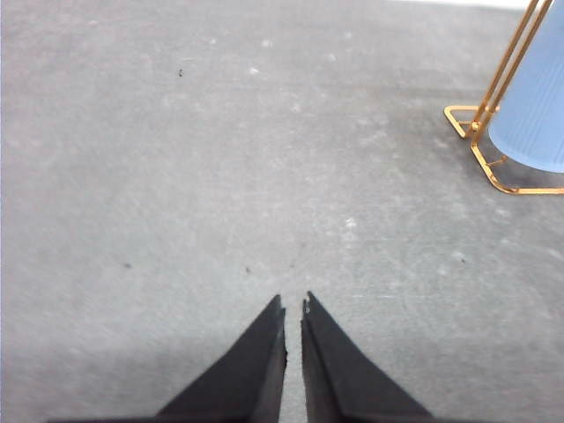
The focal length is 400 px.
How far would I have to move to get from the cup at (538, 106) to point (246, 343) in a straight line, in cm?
27.5 centimetres.

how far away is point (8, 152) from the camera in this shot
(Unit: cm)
31.1 centimetres.

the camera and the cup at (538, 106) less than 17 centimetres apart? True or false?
False.

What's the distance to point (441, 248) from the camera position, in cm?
28.4 centimetres.

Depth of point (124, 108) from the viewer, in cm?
36.8 centimetres.

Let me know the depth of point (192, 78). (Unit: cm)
41.9 centimetres.

